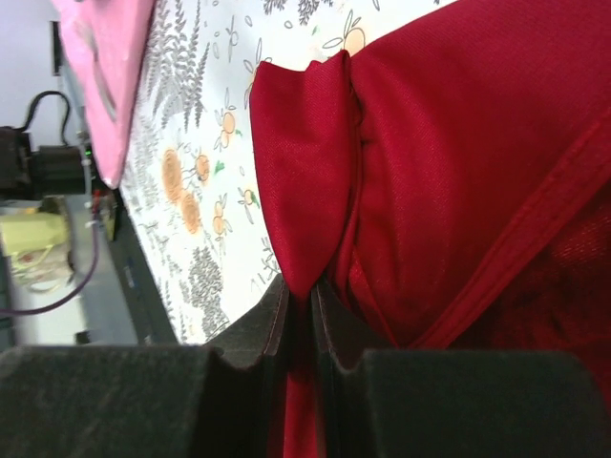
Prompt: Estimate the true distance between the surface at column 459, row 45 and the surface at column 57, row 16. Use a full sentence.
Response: Going straight from the surface at column 459, row 45 to the surface at column 57, row 16 covers 72.9 centimeters.

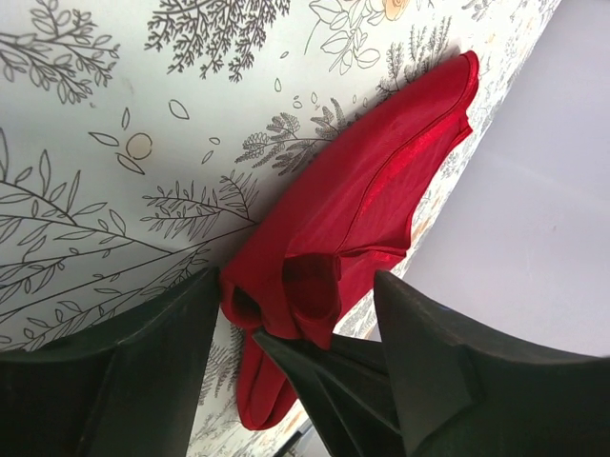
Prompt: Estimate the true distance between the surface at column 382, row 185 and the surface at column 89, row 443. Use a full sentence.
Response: Going straight from the surface at column 382, row 185 to the surface at column 89, row 443 covers 19.5 centimeters.

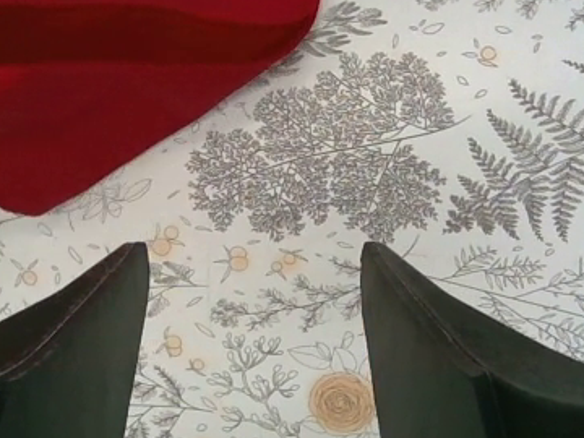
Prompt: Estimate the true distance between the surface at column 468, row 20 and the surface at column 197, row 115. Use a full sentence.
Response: Going straight from the surface at column 468, row 20 to the surface at column 197, row 115 covers 15.7 centimeters.

